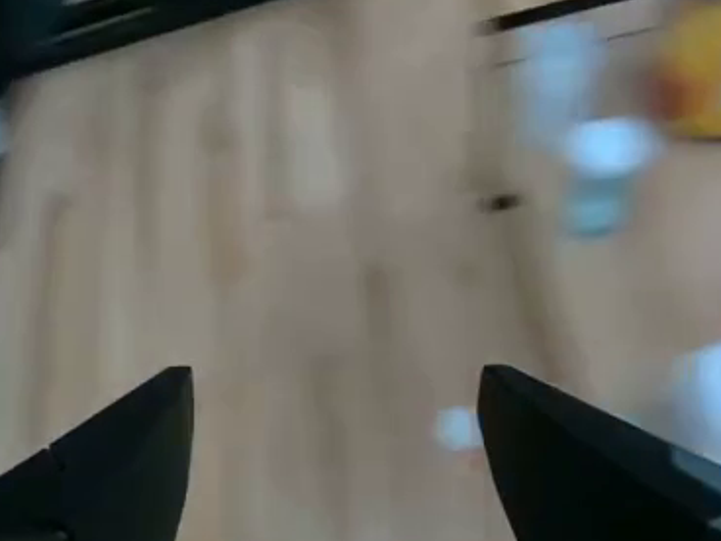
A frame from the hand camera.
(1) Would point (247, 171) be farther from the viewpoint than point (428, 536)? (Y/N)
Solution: Y.
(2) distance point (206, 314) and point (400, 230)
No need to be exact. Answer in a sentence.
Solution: The vector from point (206, 314) to point (400, 230) has a length of 17 centimeters.
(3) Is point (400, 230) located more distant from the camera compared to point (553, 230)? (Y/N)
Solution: Y.
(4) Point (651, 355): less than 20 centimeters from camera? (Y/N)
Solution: N.
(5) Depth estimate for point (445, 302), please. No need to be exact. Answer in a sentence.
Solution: Point (445, 302) sits 49 centimeters from the camera.
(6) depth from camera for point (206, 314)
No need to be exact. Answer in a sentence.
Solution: Point (206, 314) is at a depth of 52 centimeters.
